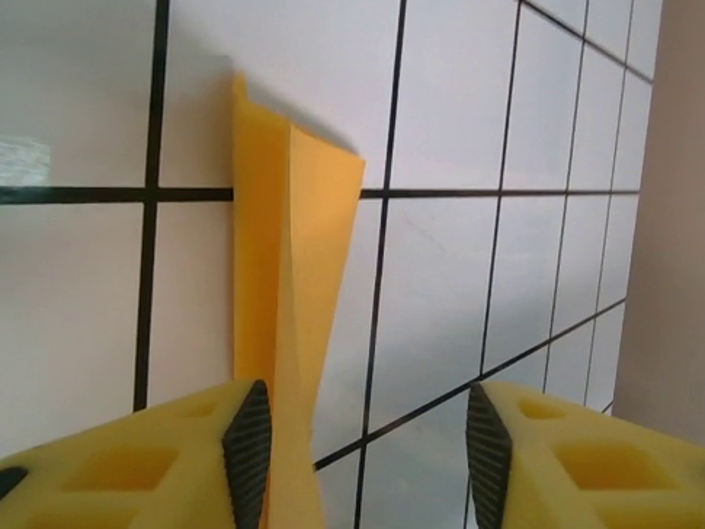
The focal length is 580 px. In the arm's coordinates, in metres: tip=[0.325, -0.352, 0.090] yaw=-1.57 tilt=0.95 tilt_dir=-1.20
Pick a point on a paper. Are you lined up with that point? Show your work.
Paper: pixel (297, 183)
Where the gripper would land, going straight down: (113, 306)
Gap right in the picture ≈ 0.060 m
Gap up in the picture ≈ 0.025 m
Picture right, in the arm's axes = (cos(yaw), sin(yaw)) = (cos(-1.57), sin(-1.57)) = (0.001, -1.000)
Picture up, in the arm's axes = (-sin(yaw), cos(yaw)) = (1.000, 0.001)
Move = gap right · picture right + gap up · picture up = 0.060 · (0.001, -1.000) + 0.025 · (1.000, 0.001) = (0.025, -0.060) m
New position = tip + move = (0.325, -0.352) + (0.025, -0.060) = (0.350, -0.412) m
Length of the move = √(0.025² + (-0.060)²) = 0.065 m
Lined up (within 0.02 m)? 0.065 ≥ 0.02, so no
